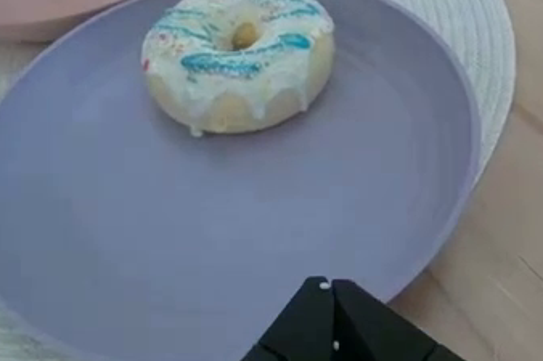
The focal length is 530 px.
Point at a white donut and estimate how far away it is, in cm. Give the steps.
Pixel: (233, 93)
Edge pixels: (142, 58), (333, 51)
Size in pixels = sqrt((333 - 142)**2 + (58 - 51)**2) = 191 px
Real size ~ 7.8 cm
Distance = focal length * real size / size in pixels = 530 * 7.8 / 191 = 21.6 cm
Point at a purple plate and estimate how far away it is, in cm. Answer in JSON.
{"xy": [151, 231], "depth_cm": 19.7}
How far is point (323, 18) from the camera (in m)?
0.217
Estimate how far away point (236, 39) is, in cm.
23.0
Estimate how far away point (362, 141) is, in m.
0.208
